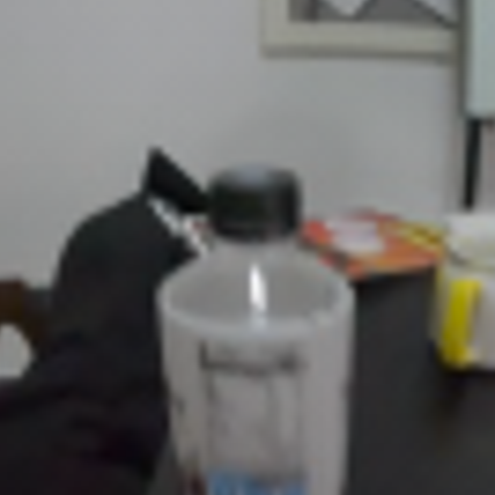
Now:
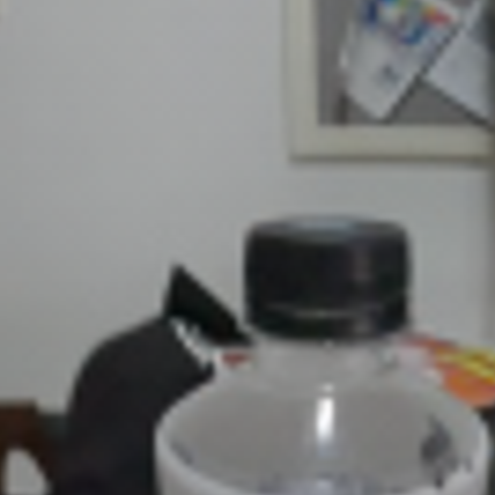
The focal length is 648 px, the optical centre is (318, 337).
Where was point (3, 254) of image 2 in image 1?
out of view
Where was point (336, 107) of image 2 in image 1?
[306, 4]
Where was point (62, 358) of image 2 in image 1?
[46, 239]
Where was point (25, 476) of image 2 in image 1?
[13, 349]
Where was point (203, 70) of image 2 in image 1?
out of view
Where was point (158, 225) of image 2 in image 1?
[137, 115]
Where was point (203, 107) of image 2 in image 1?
[180, 4]
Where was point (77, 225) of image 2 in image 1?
[59, 116]
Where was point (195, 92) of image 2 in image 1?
out of view
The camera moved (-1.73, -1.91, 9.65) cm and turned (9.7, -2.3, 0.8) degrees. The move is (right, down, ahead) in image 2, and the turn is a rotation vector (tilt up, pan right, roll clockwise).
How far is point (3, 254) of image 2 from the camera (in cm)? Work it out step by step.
Same point in image 1: out of view, so can't triangulate
Depth ≈ 143.4 cm
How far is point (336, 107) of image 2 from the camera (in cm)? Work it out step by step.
Same point in image 1: (306, 4)
Lens distortion: too large to triangulate
Depth ≈ 129.1 cm
